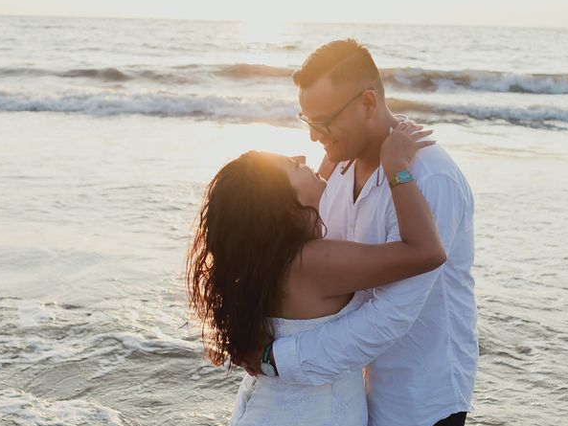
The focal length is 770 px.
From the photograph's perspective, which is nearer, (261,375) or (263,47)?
(261,375)

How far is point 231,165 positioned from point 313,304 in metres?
0.52

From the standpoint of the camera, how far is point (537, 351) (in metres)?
5.28

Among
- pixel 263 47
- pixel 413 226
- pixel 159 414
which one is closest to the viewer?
pixel 413 226

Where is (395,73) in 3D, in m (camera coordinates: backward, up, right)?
(-26.65, 4.84, 3.85)

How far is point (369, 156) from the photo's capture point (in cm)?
274

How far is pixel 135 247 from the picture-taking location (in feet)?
24.3

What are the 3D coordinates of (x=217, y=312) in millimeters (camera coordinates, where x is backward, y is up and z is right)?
(-2526, -328, -217)

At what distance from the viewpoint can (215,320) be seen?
8.34ft

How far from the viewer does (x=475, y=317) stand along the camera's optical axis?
8.44 feet

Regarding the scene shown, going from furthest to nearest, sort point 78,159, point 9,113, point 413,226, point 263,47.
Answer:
point 263,47, point 9,113, point 78,159, point 413,226

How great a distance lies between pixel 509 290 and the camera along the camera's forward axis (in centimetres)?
641

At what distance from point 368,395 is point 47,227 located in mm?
6018

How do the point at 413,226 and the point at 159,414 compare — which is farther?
the point at 159,414

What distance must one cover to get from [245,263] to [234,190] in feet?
0.76

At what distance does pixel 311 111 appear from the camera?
2764mm

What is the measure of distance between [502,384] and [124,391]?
2.36m

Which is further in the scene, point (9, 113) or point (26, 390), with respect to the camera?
point (9, 113)

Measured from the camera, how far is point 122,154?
1240 cm

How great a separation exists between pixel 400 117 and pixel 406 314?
771 millimetres

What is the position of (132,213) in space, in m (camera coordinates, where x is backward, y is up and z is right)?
(-8.63, -0.01, -1.70)

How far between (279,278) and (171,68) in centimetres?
2604

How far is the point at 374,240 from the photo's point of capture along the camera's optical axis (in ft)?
8.36
